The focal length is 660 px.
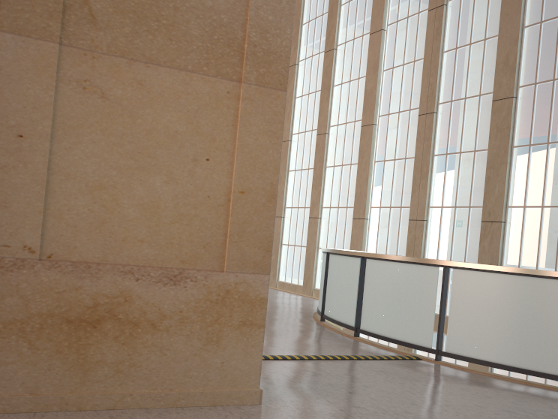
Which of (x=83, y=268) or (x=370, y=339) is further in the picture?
(x=370, y=339)

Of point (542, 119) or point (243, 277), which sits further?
point (542, 119)

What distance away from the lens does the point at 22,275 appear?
6240 millimetres

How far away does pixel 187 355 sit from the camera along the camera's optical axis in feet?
22.9

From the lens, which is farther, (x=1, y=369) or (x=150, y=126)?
(x=150, y=126)

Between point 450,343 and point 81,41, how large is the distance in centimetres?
783

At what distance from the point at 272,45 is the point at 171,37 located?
116cm

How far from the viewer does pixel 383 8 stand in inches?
977

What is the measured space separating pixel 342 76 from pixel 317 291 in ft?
28.7

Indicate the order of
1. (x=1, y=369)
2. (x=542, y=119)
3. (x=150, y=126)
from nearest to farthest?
(x=1, y=369), (x=150, y=126), (x=542, y=119)

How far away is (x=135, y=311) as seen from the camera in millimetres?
6733

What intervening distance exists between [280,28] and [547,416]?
5.65 metres

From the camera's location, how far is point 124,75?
672 cm

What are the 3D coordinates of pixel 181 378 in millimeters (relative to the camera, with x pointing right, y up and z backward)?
(-1029, -1791, -6958)

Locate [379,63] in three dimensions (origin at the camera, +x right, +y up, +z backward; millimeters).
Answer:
(3687, 5361, -24688)

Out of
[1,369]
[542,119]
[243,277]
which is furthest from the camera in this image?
[542,119]

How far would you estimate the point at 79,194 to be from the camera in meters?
6.52

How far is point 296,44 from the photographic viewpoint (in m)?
30.8

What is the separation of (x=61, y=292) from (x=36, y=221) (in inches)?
28.2

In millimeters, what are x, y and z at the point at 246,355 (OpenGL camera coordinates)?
(-362, -1619, -7302)

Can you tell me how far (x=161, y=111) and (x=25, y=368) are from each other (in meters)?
2.86

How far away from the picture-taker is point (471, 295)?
11.1 metres

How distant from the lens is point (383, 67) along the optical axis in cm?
2461
